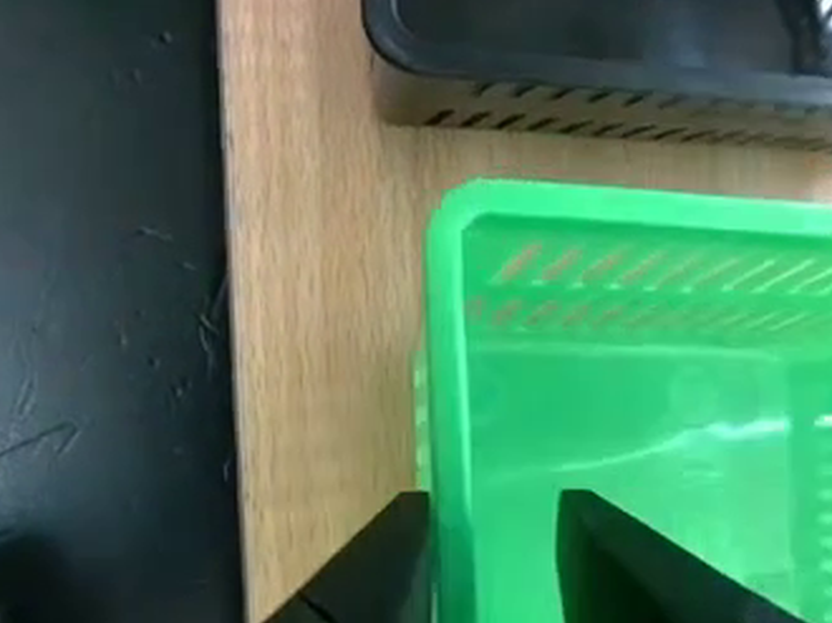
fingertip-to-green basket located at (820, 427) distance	0.120 m
